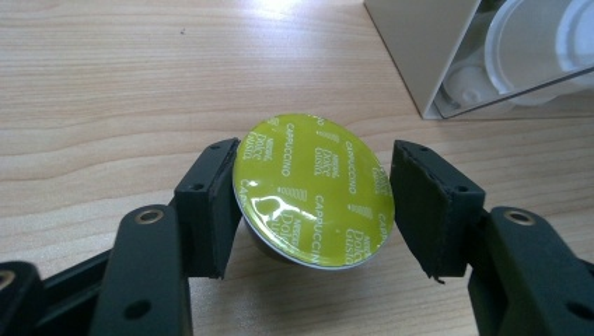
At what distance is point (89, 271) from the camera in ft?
0.220

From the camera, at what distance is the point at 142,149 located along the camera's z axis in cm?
14.1

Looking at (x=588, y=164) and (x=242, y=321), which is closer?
(x=242, y=321)

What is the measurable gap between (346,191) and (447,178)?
0.085 ft

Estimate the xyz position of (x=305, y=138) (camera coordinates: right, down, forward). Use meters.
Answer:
(0.003, -0.008, 0.088)

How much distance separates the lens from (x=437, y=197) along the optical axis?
0.076 m

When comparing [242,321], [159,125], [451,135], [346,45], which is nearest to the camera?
[242,321]

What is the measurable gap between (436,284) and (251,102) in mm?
125

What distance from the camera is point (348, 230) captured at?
0.258ft

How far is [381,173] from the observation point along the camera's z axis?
3.59 inches

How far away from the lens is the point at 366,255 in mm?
78

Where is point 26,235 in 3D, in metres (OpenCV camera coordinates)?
(-0.103, 0.026, 0.114)

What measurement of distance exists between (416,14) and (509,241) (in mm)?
162

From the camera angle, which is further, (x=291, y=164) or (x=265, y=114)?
(x=265, y=114)

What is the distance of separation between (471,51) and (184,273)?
0.522ft

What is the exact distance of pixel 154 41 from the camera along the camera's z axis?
181 millimetres

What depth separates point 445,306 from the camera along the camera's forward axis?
12.3cm

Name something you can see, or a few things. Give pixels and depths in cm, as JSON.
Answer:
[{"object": "coffee capsule", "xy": [315, 175], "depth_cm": 8.2}]
